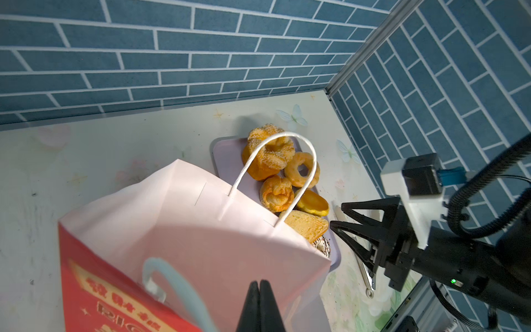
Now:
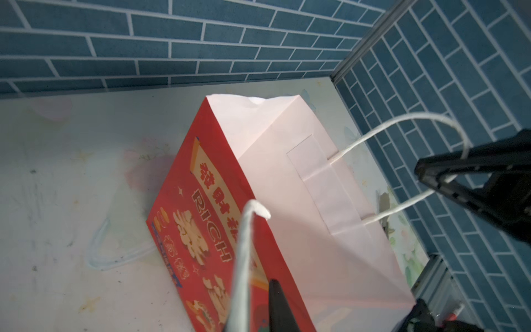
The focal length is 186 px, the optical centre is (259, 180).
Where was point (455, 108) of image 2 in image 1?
[447, 125]
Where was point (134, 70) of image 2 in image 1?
[127, 97]
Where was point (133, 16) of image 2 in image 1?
[122, 54]
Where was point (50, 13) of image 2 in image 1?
[48, 58]
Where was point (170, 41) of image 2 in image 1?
[159, 71]
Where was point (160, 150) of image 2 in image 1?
[149, 171]
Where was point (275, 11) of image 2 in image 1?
[259, 38]
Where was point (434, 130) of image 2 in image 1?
[426, 145]
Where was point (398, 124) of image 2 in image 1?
[392, 139]
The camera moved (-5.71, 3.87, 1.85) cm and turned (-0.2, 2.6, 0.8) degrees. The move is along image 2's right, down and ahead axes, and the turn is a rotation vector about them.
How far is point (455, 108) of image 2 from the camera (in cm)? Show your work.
Same point in image 1: (447, 125)
Lens distortion: small
Corrected for the turn = (447, 125) rotated by (0.2, -2.6, -0.8) degrees = (430, 124)
Shift in x = 430 - 455 = -25 px
Pixels from centre = 430 - 259 = 171 px
Depth = (focal length · move right - pixels from centre · move ahead) / shift = (186 · (-5.71) - 171 · 1.85) / (-25) = (-1062.06 - 316.35) / (-25) = -1378.41 / (-25) = 55.1 cm
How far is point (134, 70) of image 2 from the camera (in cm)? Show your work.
Same point in image 1: (127, 97)
Lens distortion: small, but non-square pixels can throw off triangulation
Depth by eye ≈ 37.2 cm
